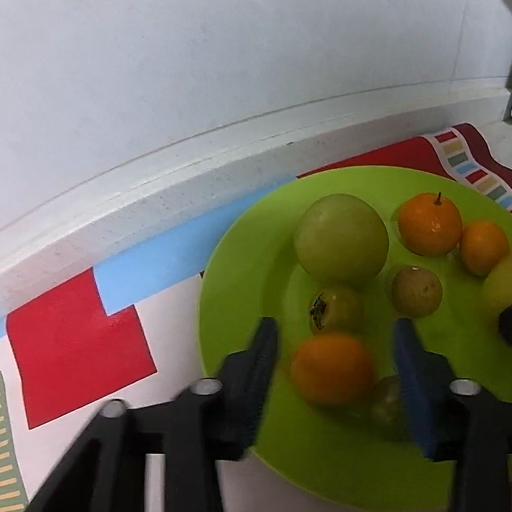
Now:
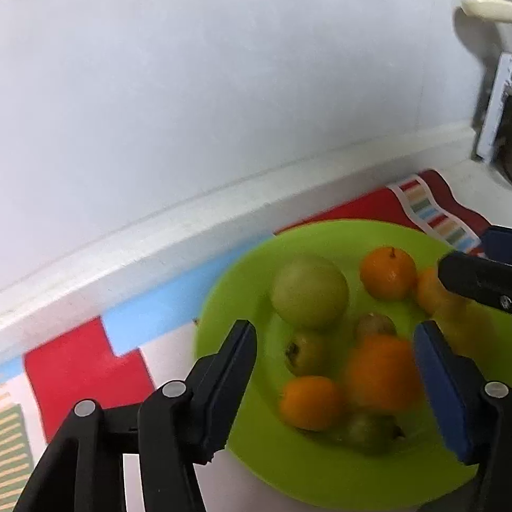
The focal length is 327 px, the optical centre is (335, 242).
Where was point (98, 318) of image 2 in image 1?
[89, 271]
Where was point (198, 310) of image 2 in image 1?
[205, 261]
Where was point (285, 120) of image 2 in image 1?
[314, 51]
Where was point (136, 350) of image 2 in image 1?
[131, 308]
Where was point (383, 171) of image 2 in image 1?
[418, 120]
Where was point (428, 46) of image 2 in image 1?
out of view
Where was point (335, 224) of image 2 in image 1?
[367, 168]
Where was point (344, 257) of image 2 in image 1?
[377, 205]
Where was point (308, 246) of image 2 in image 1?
[337, 192]
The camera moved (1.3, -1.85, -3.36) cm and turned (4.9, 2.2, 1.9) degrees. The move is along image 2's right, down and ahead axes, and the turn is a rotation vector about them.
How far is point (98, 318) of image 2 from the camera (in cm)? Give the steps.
Match in image 1: (89, 271)
Lens distortion: too large to triangulate
Depth ≈ 19.4 cm
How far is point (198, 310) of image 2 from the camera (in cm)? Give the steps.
Match in image 1: (205, 261)
Lens distortion: too large to triangulate
Depth ≈ 22.2 cm
